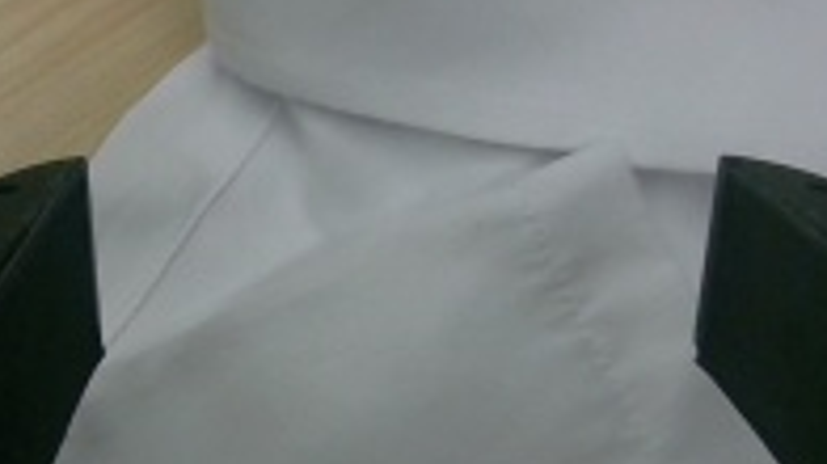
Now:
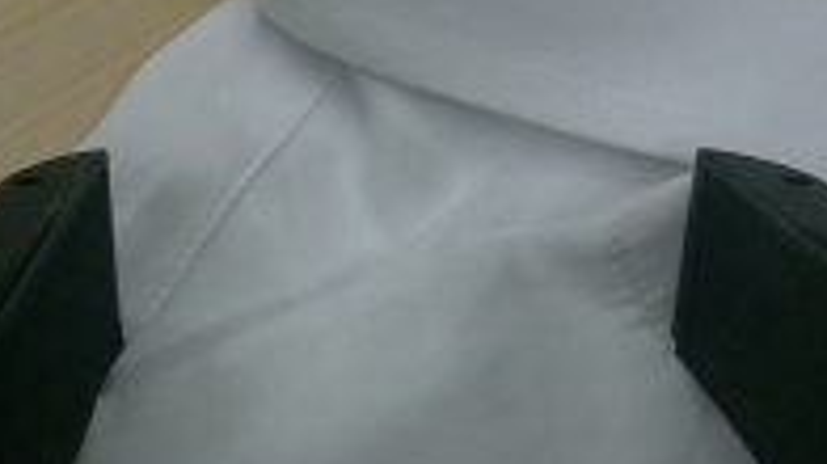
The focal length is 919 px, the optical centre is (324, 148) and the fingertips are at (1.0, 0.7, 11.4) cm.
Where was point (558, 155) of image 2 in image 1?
[467, 159]
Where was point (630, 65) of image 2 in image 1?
[515, 80]
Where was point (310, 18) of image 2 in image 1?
[254, 63]
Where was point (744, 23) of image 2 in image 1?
[603, 37]
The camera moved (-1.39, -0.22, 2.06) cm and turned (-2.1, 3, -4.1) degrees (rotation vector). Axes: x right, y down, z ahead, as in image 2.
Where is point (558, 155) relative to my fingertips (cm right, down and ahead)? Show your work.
Same point in image 1: (467, 159)
Lens distortion: small
Without the rotation = (467, 159) rotated by (2.1, -3, 4.1) degrees = (418, 134)
Disparity in x = 418 - 558 = -140 px
Pixels from centre = 418 - 324 = 94 px
Depth = (focal length × move right - pixels from centre × move ahead) / disparity = (919 × (-1.39) - 94 × 2.06) / (-140) = (-1277.41 - 193.64) / (-140) = -1471.05 / (-140) = 10.5 cm
Right of the camera = (x - centre x) × depth / focal length = (558 - 324) × 10.5 / 919 = 2.7 cm
Down from the camera = (y - centre y) × depth / focal length = (155 - 148) × 10.5 / 919 = 0.1 cm
From the fingertips = (right, down, depth) - fingertips = (2.7, 0.1, 10.5) - (1.0, 0.7, 11.4) = (1.7, -0.6, -0.9) cm
Between the fingers? yes
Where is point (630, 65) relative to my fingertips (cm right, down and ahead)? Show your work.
Same point in image 1: (515, 80)
Lens distortion: small
Without the rotation = (515, 80) rotated by (2.1, -3, 4.1) degrees = (471, 59)
Disparity in x = 471 - 630 = -159 px
Pixels from centre = 471 - 324 = 147 px
Depth = (focal length × move right - pixels from centre × move ahead) / disparity = (919 × (-1.39) - 147 × 2.06) / (-159) = (-1277.41 - 302.82) / (-159) = -1580.23 / (-159) = 9.9 cm
Right of the camera = (x - centre x) × depth / focal length = (630 - 324) × 9.9 / 919 = 3.3 cm
Down from the camera = (y - centre y) × depth / focal length = (65 - 148) × 9.9 / 919 = -0.9 cm
From the fingertips = (right, down, depth) - fingertips = (3.3, -0.9, 9.9) - (1.0, 0.7, 11.4) = (2.3, -1.6, -1.5) cm
Between the fingers? no
